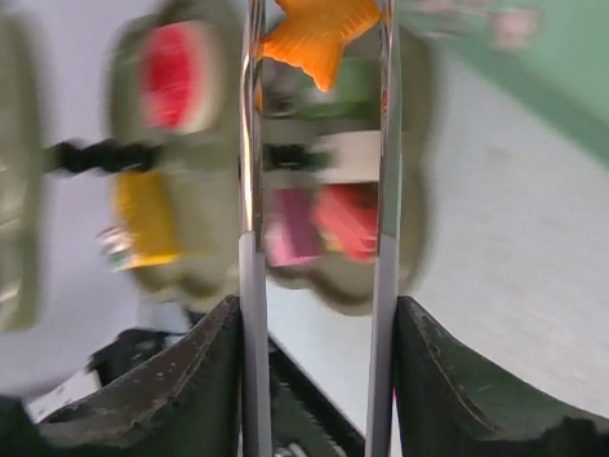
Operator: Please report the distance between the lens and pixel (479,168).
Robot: Around 14.1 inches
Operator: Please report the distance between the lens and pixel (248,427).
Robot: Around 4.8 inches
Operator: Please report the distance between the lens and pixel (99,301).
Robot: Around 35.9 inches
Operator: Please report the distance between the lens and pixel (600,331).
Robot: Around 11.7 inches
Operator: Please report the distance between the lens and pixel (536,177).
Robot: Around 12.7 inches
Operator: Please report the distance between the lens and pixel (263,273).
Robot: Around 5.2 inches
